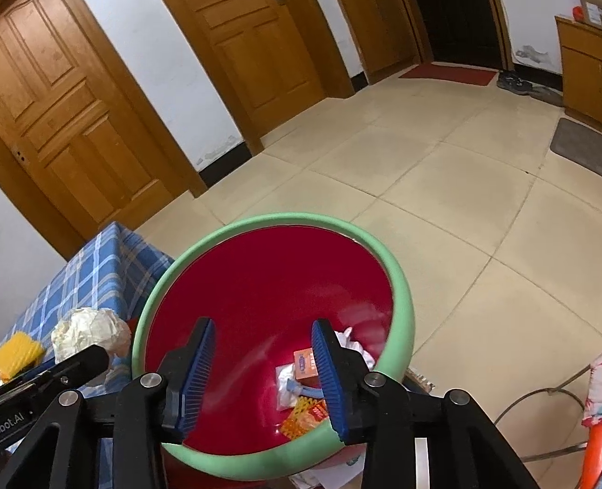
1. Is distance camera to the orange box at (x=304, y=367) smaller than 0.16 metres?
no
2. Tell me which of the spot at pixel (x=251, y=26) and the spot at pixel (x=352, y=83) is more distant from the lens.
spot at pixel (x=352, y=83)
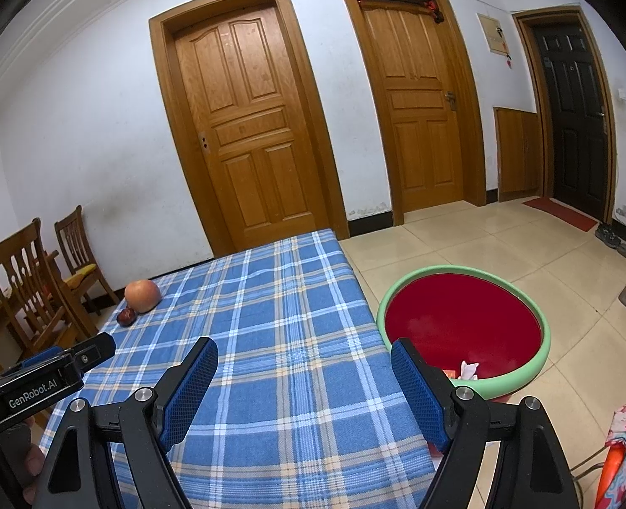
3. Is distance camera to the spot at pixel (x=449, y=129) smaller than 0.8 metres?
no
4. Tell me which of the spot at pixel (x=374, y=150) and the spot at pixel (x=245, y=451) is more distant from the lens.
spot at pixel (x=374, y=150)
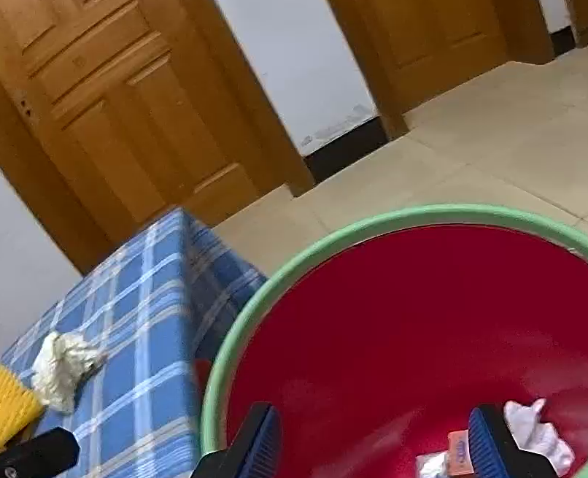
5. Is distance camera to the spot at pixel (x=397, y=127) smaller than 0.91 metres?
no
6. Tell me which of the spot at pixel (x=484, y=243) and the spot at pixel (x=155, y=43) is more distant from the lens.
spot at pixel (x=155, y=43)
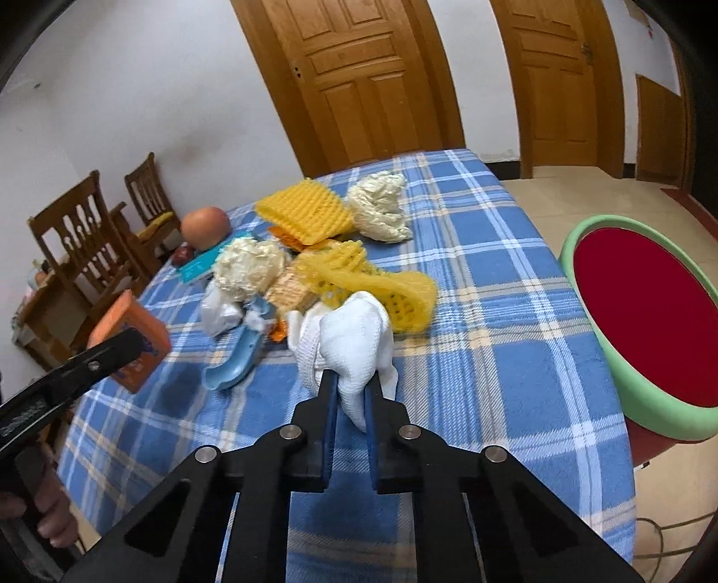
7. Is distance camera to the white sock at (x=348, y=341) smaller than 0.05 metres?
no
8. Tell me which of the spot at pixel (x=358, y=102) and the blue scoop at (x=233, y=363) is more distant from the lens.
spot at pixel (x=358, y=102)
